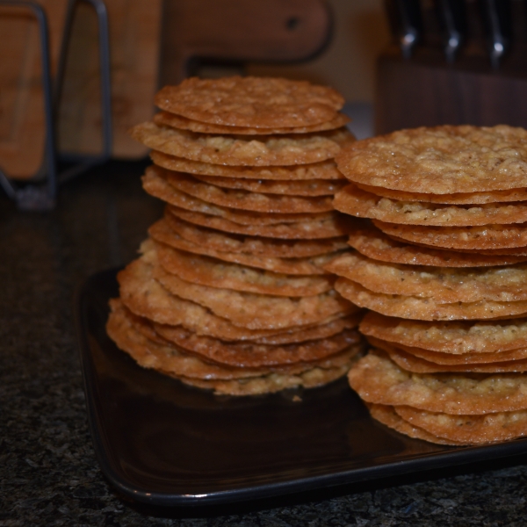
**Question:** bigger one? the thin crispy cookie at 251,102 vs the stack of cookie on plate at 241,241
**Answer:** the stack of cookie on plate

